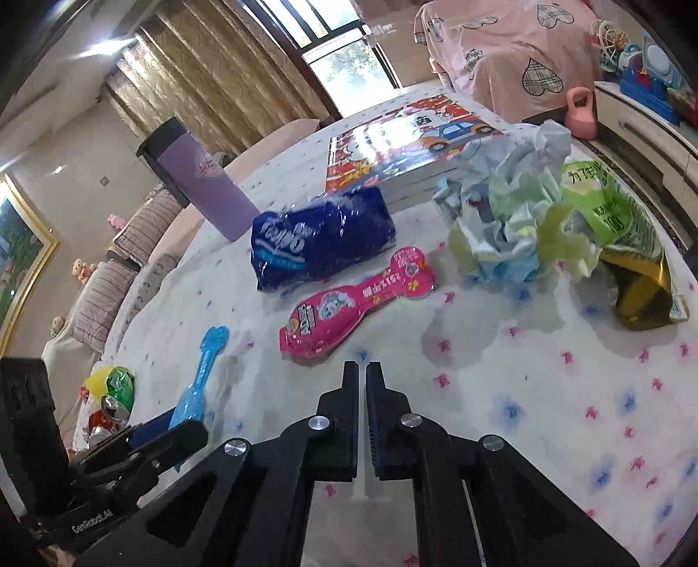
What's the camera depth reading for the surface at <302, 173> in mm? Roughly is fine. Return JSON.
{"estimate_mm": 361}
What's the camera depth reading for the surface at <175, 387> in mm? Roughly is fine. Return JSON.
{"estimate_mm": 226}
What's the camera depth reading for the surface at <383, 522> in mm? Roughly is fine. Return JSON.
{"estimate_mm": 89}
